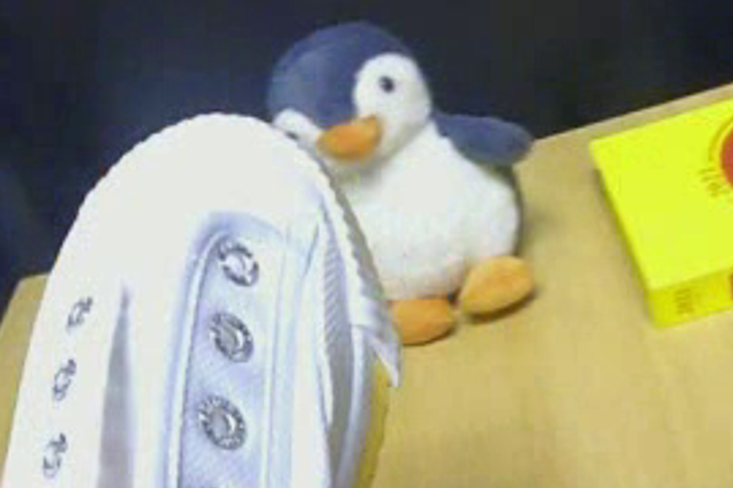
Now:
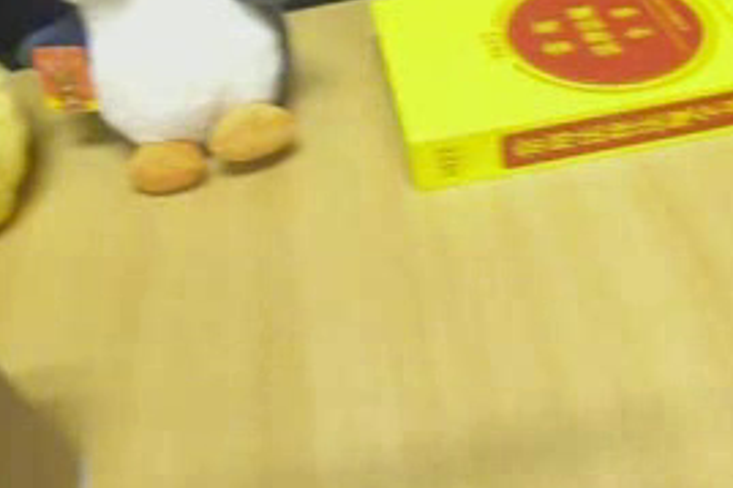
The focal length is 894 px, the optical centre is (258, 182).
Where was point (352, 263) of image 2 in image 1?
[611, 401]
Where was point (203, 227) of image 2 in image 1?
[461, 375]
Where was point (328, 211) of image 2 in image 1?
[573, 350]
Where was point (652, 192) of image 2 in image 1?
out of view
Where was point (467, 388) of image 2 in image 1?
out of view
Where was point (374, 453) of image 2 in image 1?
out of view
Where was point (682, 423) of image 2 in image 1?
out of view
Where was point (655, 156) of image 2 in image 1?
out of view
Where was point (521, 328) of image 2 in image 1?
out of view
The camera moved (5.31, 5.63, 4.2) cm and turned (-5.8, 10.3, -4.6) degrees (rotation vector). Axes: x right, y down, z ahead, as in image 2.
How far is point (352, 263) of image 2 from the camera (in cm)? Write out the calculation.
Match in image 1: (611, 401)
Lens distortion: too large to triangulate
Depth ≈ 46.5 cm
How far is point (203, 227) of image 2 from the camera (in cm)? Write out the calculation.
Match in image 1: (461, 375)
Lens distortion: too large to triangulate
Depth ≈ 51.6 cm
